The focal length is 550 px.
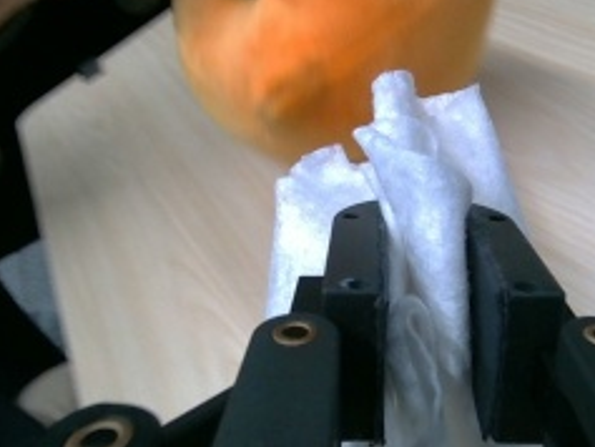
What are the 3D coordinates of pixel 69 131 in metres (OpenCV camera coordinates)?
(-0.193, -0.079, 0.488)

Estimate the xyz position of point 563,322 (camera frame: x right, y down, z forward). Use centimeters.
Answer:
(3.5, 1.3, 6.7)

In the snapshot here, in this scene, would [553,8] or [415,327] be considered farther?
[553,8]

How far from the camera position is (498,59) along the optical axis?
288 millimetres

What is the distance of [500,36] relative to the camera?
300 mm

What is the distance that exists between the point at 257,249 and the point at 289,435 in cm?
23.1

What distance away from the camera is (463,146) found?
128mm

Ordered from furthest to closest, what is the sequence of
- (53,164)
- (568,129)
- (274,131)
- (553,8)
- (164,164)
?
(53,164) → (164,164) → (553,8) → (568,129) → (274,131)

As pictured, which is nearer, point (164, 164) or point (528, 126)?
point (528, 126)

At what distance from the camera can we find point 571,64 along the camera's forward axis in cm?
25.9

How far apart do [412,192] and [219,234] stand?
0.219 meters

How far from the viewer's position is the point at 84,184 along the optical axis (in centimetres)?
41.4

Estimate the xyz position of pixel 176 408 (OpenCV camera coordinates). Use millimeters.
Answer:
(-50, 78, 242)

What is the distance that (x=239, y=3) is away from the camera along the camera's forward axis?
19.3 cm

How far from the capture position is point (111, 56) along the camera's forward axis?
1.858ft

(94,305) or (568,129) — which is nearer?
(568,129)

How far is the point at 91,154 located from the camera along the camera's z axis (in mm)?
439

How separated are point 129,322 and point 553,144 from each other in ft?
0.741

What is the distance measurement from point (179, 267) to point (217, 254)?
23 millimetres

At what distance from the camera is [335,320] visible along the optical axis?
0.073m

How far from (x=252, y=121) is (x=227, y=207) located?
126 millimetres

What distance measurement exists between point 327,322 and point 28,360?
1.803 ft

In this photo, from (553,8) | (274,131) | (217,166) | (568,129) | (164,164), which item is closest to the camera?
(274,131)
